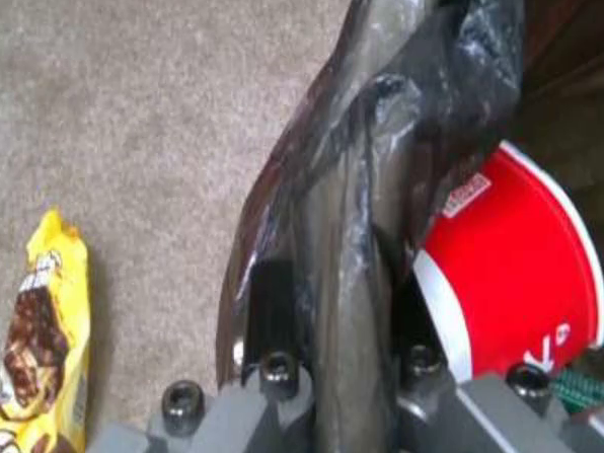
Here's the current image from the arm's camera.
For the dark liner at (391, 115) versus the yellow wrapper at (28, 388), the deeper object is the yellow wrapper.
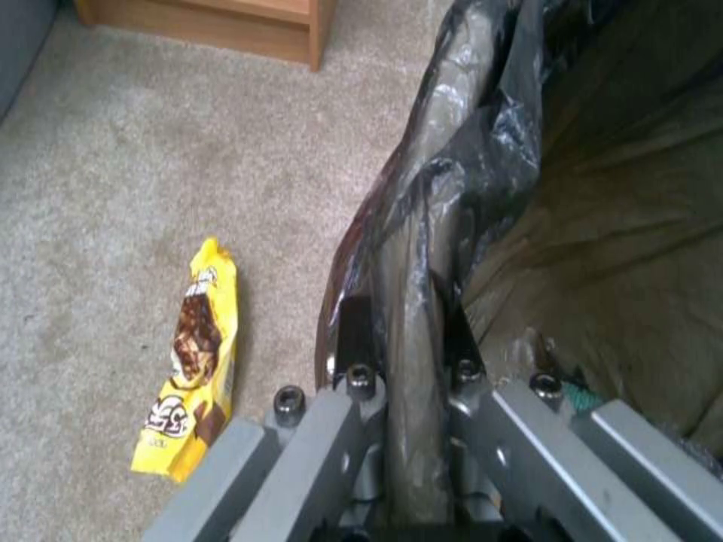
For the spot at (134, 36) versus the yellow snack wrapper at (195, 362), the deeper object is the spot at (134, 36).
